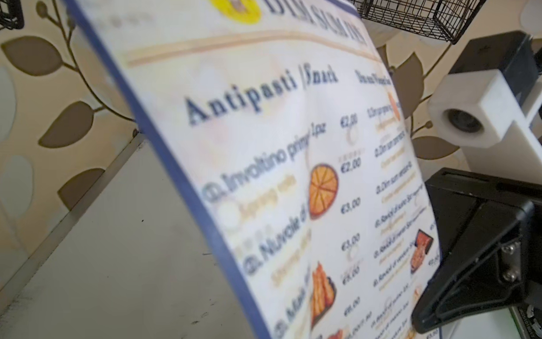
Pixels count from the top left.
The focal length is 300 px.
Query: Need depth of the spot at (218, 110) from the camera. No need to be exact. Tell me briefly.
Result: Close to 6 cm.
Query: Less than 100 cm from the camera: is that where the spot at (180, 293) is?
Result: yep
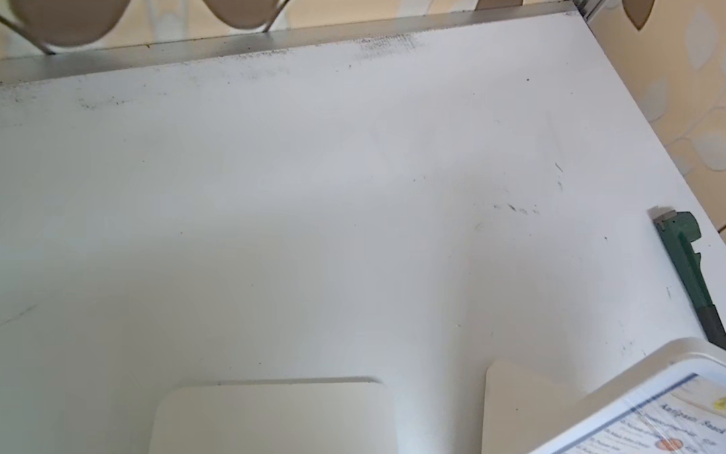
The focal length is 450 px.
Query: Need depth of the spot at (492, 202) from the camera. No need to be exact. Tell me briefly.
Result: Close to 45 cm.
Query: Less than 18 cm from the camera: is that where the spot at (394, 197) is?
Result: nope
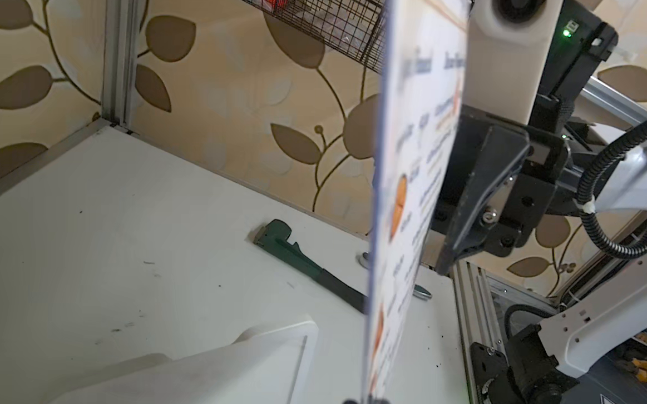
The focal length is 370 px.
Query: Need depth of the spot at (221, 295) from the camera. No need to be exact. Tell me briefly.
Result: Close to 53 cm.
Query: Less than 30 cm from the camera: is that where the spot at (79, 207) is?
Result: nope
